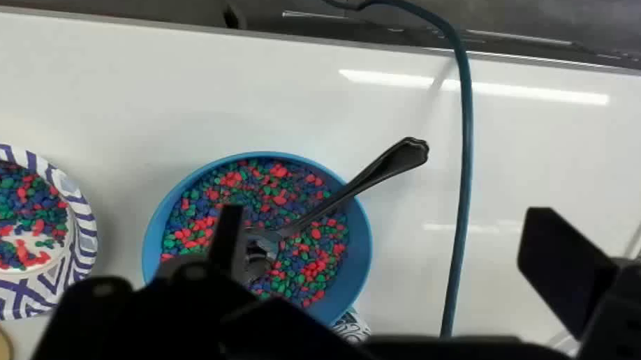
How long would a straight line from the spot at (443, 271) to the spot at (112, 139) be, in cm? 33.0
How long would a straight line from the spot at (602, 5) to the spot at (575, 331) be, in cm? 151.1
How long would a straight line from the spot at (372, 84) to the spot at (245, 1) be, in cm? 84.0
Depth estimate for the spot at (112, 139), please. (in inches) 15.5
